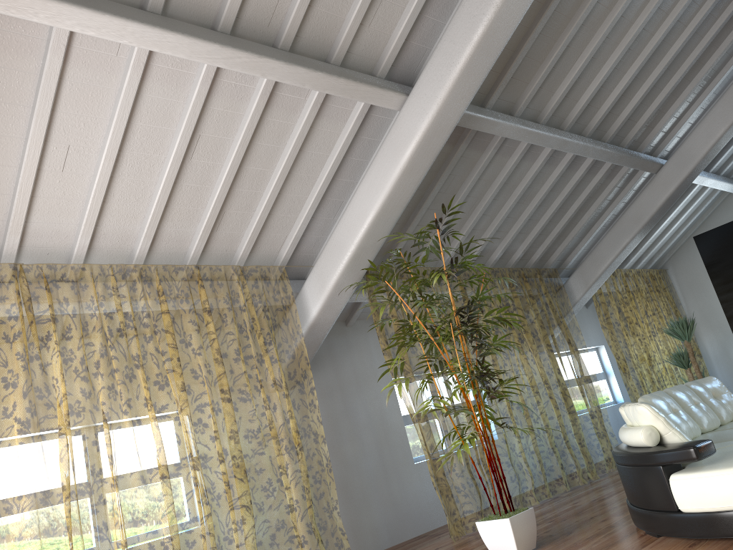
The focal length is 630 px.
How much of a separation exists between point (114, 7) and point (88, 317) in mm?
8643

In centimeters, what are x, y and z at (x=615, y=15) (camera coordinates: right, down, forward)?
(215, -224, 549)

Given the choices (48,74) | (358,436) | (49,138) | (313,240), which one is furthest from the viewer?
(358,436)

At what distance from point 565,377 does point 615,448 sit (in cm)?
793

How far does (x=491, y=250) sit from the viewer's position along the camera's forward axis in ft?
24.3

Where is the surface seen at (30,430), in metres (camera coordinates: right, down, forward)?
(-5.41, 2.51, 10.22)

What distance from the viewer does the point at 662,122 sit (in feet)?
23.9

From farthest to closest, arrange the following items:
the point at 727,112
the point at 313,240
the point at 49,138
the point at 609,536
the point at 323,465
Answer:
the point at 323,465
the point at 727,112
the point at 313,240
the point at 609,536
the point at 49,138

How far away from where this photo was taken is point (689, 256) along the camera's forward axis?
34.2 feet

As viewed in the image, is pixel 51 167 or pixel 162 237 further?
pixel 162 237

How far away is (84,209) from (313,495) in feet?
19.9

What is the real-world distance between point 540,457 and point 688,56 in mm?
8492

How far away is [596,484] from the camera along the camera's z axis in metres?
6.75

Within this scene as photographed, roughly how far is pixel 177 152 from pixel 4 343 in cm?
847

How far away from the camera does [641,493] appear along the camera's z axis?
3868 mm

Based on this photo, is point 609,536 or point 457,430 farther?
point 457,430

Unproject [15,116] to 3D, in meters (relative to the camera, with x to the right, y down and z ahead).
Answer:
(-1.95, -0.88, 3.53)

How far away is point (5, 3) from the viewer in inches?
114

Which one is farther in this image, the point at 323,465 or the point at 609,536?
the point at 323,465

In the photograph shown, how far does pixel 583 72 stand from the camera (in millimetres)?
5922

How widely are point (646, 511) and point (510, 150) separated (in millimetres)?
3564

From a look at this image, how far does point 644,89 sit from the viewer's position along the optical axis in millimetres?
6585

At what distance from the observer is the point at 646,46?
6139 mm
